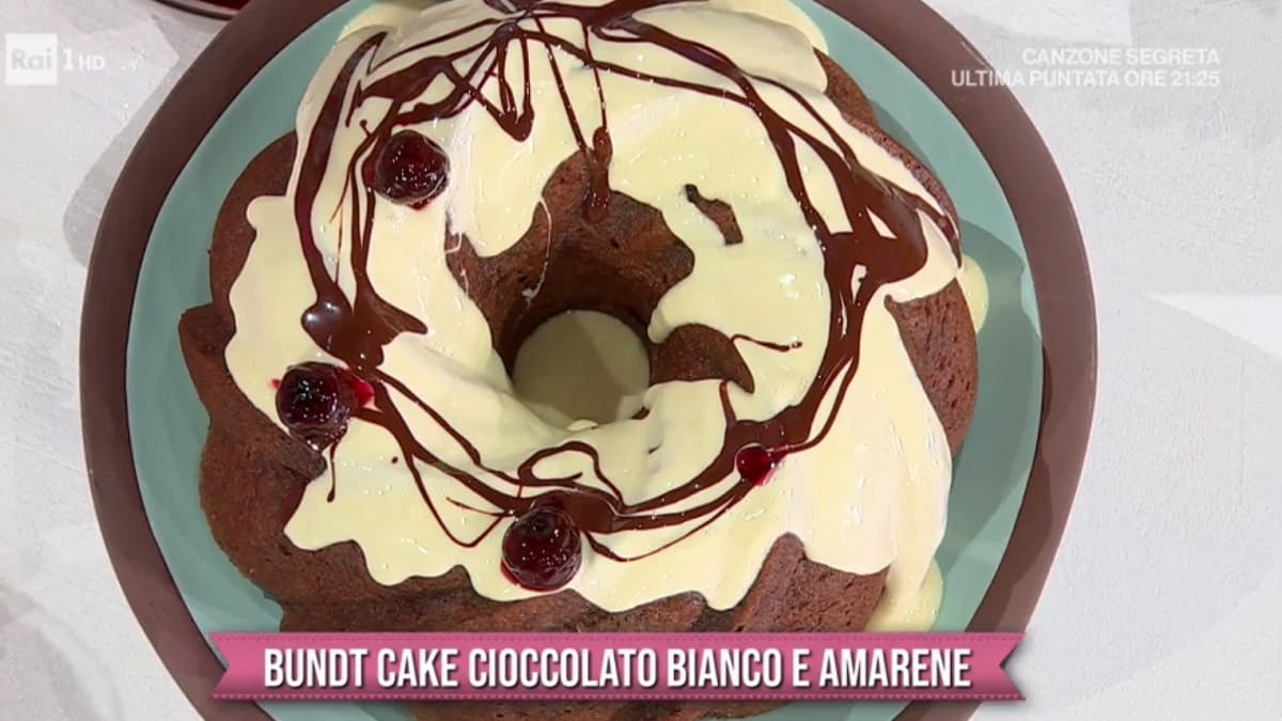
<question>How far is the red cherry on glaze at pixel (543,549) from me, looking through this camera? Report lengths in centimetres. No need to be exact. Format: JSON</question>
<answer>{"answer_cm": 44}</answer>
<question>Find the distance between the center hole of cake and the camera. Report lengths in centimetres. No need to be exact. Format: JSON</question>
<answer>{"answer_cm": 54}</answer>
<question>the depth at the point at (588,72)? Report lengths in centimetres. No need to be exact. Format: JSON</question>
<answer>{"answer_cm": 45}</answer>
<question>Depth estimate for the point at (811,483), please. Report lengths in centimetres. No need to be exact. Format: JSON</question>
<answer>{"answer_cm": 45}</answer>
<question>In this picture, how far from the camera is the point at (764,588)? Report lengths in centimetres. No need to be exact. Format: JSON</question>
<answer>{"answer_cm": 45}</answer>
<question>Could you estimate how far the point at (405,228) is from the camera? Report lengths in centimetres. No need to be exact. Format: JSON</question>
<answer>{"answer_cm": 45}</answer>
